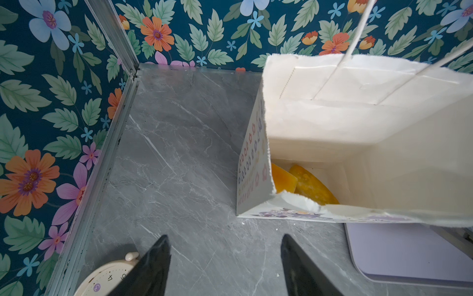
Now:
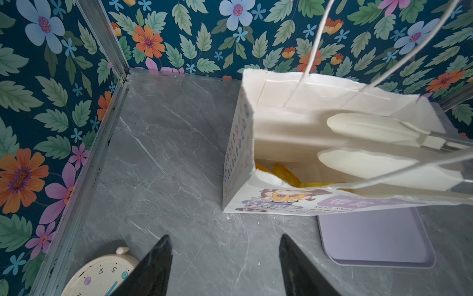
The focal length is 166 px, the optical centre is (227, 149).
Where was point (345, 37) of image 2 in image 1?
[379, 16]
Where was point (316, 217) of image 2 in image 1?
[343, 224]
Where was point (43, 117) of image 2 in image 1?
[52, 116]
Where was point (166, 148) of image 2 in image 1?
[176, 146]
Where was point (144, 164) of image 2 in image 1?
[154, 164]
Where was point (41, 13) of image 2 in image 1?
[45, 7]
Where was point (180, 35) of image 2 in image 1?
[190, 25]
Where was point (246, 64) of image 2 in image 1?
[262, 54]
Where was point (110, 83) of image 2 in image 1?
[120, 80]
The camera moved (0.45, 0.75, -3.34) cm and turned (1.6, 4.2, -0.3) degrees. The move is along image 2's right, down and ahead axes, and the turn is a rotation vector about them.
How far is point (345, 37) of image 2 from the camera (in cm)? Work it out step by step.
Match in image 1: (379, 16)
Lens distortion: small, but non-square pixels can throw off triangulation
Depth: about 46.1 cm
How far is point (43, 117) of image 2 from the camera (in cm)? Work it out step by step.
Match in image 1: (52, 116)
Lens distortion: small
With the camera's turn undone = (52, 116) rotated by (-1.6, -4.2, 0.3) degrees = (25, 117)
Parallax in x = 25 - 43 = -18 px
Pixels from centre = 25 - 227 = -202 px
Depth = (focal length * move right - pixels from centre * move ahead) / parallax = (166 * 0.45 - (-202) * (-3.34)) / (-18) = (74.7 - 674.68) / (-18) = -599.98 / (-18) = 33.3 cm
